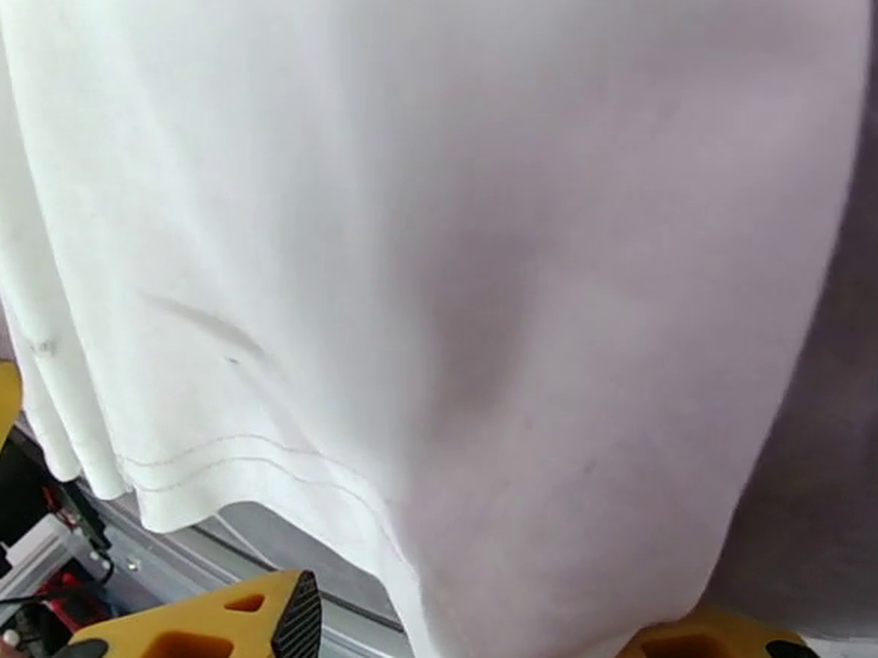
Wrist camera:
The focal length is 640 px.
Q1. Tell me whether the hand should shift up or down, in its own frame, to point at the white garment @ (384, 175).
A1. up

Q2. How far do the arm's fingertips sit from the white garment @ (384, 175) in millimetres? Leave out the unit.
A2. 64

